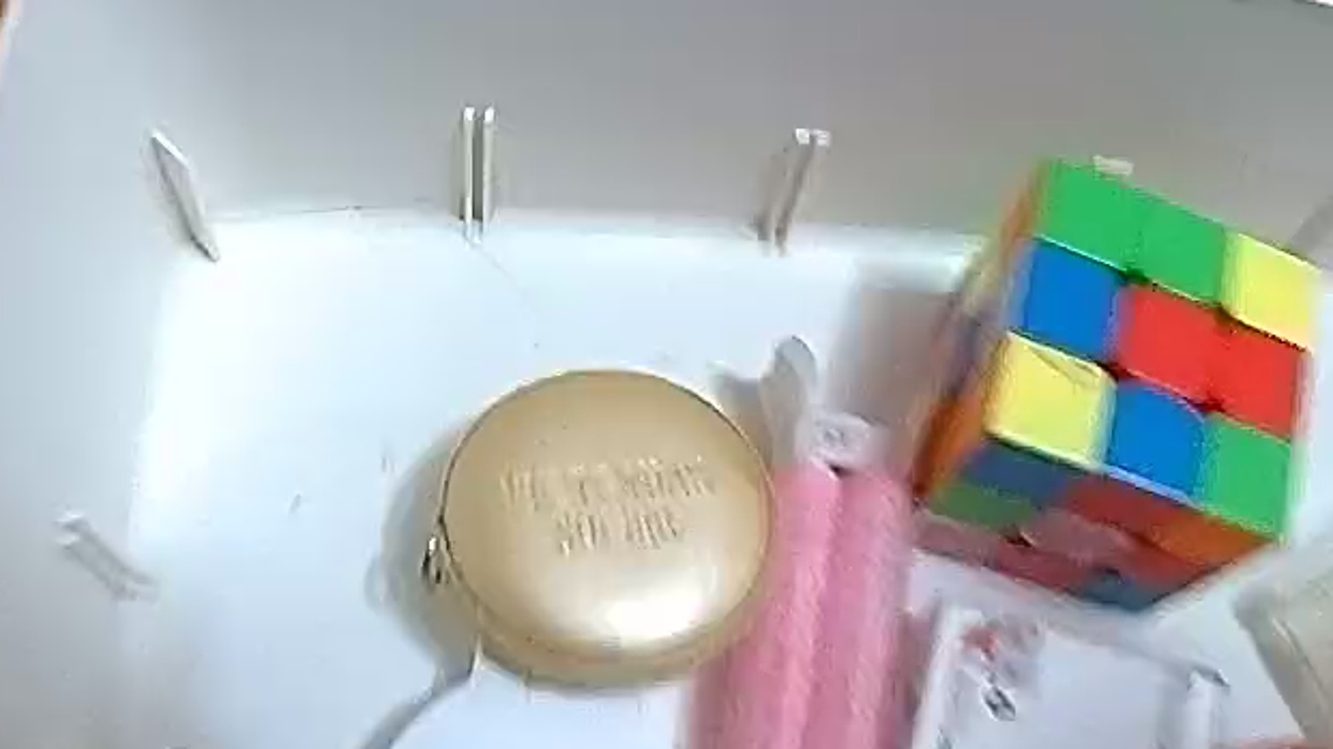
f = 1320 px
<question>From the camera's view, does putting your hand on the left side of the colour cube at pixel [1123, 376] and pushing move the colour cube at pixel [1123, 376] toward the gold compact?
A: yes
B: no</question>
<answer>B</answer>
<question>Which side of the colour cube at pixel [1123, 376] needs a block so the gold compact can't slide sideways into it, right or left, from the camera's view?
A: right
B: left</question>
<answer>B</answer>
